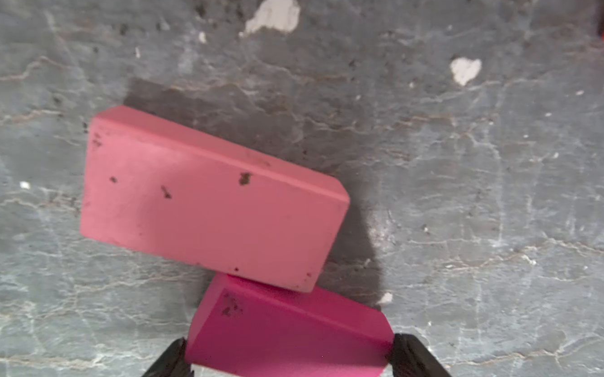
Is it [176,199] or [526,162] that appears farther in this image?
[526,162]

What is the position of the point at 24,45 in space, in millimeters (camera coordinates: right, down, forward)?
(-64, -31, 68)

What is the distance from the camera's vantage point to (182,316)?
9.9 cm

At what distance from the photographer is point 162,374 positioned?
7.6 centimetres

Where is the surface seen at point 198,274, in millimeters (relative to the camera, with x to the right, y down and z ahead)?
(-33, 25, 94)

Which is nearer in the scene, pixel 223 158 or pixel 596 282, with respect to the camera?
pixel 223 158

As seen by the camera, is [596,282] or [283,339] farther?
[596,282]

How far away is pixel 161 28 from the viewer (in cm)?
7.0

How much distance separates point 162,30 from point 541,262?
13.7 centimetres

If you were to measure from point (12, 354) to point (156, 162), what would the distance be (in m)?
0.092

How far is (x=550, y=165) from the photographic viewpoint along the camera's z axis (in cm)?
9.6

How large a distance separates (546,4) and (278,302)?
0.100 m

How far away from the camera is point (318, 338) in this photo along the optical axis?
0.087 m

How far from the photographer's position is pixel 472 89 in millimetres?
84

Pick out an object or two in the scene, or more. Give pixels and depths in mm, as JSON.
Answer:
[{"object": "light pink block", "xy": [207, 197], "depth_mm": 71}, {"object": "magenta block", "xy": [297, 364], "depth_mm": 89}]

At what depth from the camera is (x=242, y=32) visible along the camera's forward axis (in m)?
0.072

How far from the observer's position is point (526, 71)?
0.276ft

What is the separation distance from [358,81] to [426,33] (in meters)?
0.020
